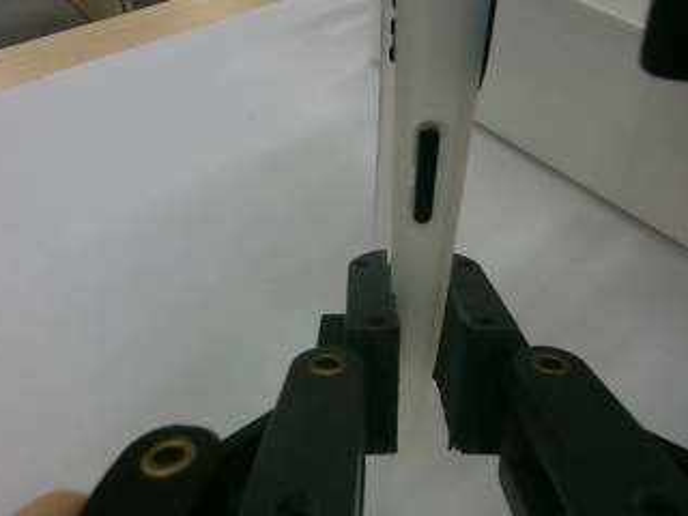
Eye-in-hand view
Input: How far from the camera would you say the spot at pixel (x=84, y=428) is? In cm, please.
Output: About 18.3 centimeters.
Input: Need to know if the spot at pixel (x=420, y=347) is further from the camera than the spot at pixel (x=269, y=173). (yes/no)
Output: No.
Input: Find out if the spot at pixel (x=443, y=330) is farther than 4 centimeters from the camera
(yes/no)
Output: Yes.
Input: Order the spot at pixel (x=312, y=127) and the spot at pixel (x=682, y=119) by distance to the camera: which is closest?
Output: The spot at pixel (x=682, y=119).
Input: What depth would a depth sensor at the camera report for the spot at pixel (x=89, y=321)? In cm, please.
Output: About 21.2 centimeters.
Input: how far apart the spot at pixel (x=89, y=321) and the spot at pixel (x=269, y=173)
In cm, please.
Output: About 12.1 centimeters.
